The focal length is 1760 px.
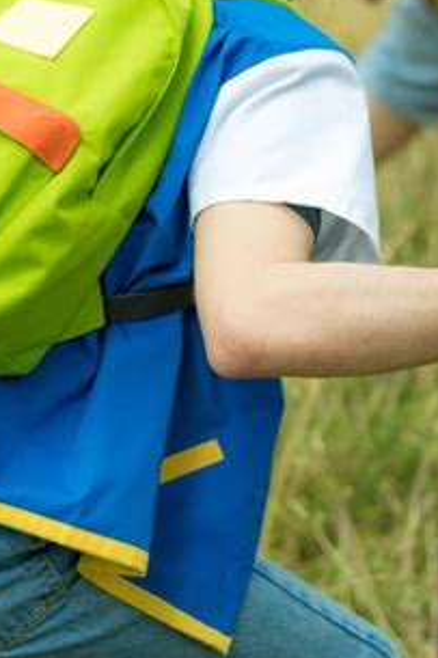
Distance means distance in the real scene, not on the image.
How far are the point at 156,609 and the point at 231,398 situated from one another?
0.22 metres

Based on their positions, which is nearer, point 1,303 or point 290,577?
point 1,303

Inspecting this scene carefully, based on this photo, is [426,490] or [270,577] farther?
[426,490]

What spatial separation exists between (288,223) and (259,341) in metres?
0.12

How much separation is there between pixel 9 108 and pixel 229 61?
215mm

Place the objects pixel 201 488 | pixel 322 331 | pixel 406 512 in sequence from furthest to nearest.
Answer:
pixel 406 512 > pixel 201 488 > pixel 322 331

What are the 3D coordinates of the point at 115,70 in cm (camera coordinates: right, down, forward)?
(-9, -23, 158)

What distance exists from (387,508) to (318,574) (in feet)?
1.15

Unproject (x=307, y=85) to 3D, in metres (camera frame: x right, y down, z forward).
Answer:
(0.08, -0.22, 1.60)

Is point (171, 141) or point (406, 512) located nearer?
point (171, 141)

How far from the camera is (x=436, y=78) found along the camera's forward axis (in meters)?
4.26

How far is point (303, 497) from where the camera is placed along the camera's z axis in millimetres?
3608

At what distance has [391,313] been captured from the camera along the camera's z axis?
4.86ft

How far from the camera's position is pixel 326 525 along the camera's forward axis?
11.6 ft

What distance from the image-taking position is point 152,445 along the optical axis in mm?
1628

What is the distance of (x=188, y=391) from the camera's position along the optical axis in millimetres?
1738

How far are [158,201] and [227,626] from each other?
1.43 feet

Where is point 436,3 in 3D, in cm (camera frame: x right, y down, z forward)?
(53, -80, 426)

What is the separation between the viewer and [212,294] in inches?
59.0

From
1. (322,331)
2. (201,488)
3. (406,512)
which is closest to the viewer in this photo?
(322,331)

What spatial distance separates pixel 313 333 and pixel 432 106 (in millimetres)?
2926

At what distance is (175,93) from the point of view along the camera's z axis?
1604 millimetres

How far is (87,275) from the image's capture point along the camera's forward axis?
5.25 ft
